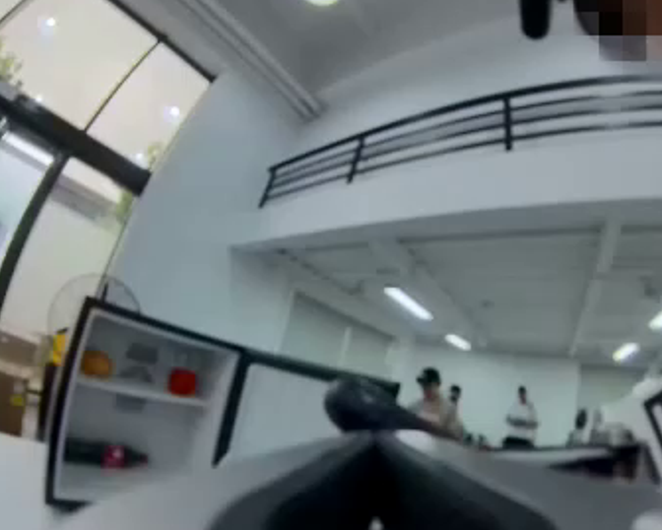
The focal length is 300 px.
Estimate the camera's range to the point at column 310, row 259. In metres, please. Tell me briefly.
Depth: 3.97 meters.
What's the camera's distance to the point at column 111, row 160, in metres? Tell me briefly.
Looks like 2.91 meters.
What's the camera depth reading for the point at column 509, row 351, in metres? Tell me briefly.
Roughly 5.13 meters.
